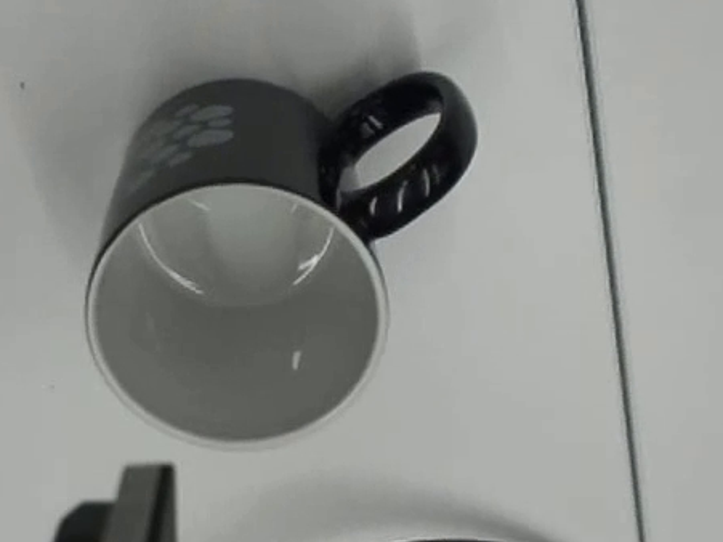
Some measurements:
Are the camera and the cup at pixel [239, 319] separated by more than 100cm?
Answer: No
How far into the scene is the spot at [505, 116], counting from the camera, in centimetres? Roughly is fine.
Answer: 40cm
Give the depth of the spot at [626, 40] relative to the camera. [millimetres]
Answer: 399mm
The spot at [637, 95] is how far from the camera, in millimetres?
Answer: 406mm
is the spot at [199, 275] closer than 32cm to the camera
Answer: No
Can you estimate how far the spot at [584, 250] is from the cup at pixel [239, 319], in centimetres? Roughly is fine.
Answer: 13cm
